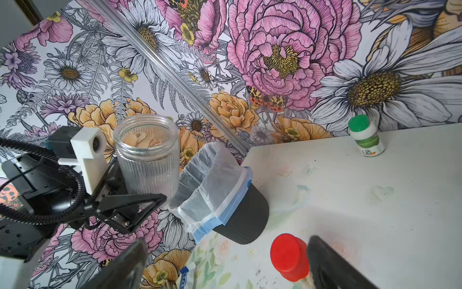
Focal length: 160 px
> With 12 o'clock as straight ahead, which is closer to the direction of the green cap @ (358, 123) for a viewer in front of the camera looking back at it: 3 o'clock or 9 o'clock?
9 o'clock
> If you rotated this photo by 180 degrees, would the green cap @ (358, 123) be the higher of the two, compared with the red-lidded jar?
No
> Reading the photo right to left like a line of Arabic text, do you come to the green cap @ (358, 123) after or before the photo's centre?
Before
